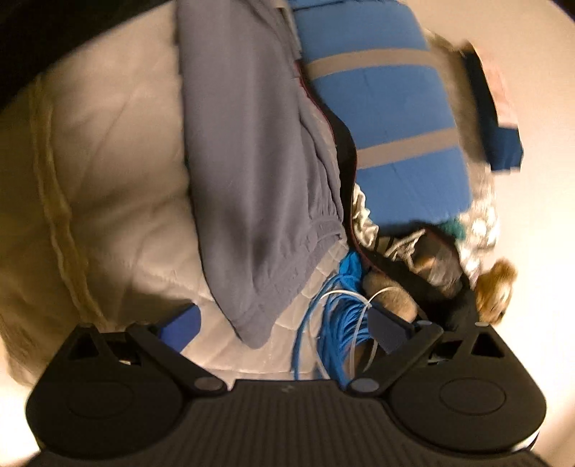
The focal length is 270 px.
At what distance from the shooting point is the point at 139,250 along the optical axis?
11.8 cm

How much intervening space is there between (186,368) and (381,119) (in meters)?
0.56

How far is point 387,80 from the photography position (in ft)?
1.51

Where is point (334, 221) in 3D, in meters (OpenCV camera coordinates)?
(0.074, -0.035, 0.405)

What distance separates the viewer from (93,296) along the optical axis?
0.10 meters

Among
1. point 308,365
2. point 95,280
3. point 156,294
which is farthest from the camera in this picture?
point 308,365

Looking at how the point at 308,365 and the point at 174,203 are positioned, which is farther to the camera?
the point at 308,365

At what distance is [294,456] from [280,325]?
198 mm

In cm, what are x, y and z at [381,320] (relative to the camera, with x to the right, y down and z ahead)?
(4.5, 3.6, 11.6)

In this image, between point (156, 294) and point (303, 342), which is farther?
point (303, 342)

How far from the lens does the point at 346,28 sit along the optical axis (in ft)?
1.41

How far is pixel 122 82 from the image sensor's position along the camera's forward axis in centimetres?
10.3

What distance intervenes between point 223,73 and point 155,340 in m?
0.19

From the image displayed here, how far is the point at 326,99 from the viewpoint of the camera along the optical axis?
1.607 feet

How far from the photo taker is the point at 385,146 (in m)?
0.50

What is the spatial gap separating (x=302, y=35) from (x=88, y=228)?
0.59m

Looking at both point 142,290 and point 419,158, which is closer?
point 142,290

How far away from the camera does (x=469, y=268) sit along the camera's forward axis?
560 mm

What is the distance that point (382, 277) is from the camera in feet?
1.59

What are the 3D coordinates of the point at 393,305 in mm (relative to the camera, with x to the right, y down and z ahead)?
(196, 111, 448)

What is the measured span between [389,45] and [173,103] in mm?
550

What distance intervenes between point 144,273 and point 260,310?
0.08m

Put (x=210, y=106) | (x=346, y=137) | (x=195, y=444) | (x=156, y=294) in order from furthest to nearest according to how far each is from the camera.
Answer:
(x=346, y=137) > (x=210, y=106) > (x=156, y=294) > (x=195, y=444)
